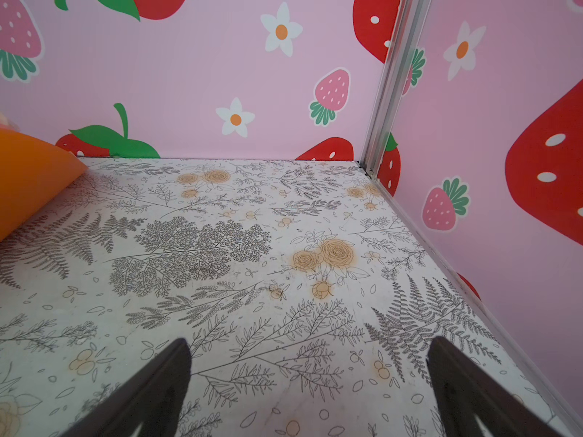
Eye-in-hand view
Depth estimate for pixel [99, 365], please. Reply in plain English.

Its depth is about 7.3 in.

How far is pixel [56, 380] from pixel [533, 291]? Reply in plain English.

My estimate is 16.2 in.

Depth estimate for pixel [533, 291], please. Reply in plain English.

That's 9.3 in.

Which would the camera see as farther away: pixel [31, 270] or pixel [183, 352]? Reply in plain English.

My answer is pixel [31, 270].

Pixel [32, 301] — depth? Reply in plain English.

About 8.6 in.

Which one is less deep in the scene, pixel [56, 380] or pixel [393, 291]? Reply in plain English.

Pretty sure it's pixel [56, 380].

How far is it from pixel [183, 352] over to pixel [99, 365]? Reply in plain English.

About 5.6 in.

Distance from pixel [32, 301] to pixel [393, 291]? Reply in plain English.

Close to 12.6 in.

